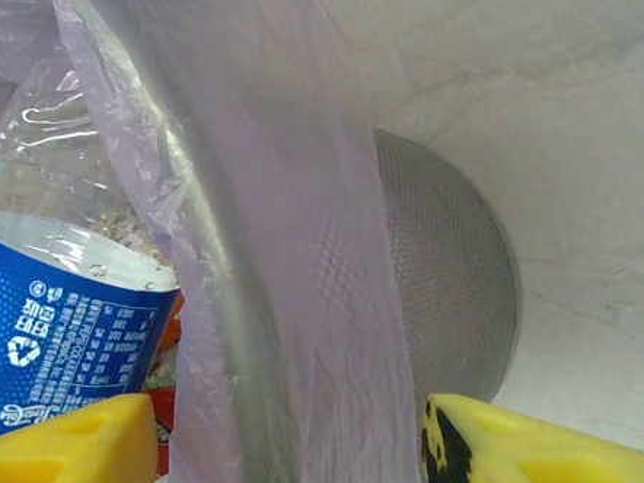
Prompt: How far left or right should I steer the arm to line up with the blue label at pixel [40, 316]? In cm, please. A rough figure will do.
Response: 6 centimetres left

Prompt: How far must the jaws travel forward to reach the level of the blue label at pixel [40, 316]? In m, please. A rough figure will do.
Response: about 0.04 metres

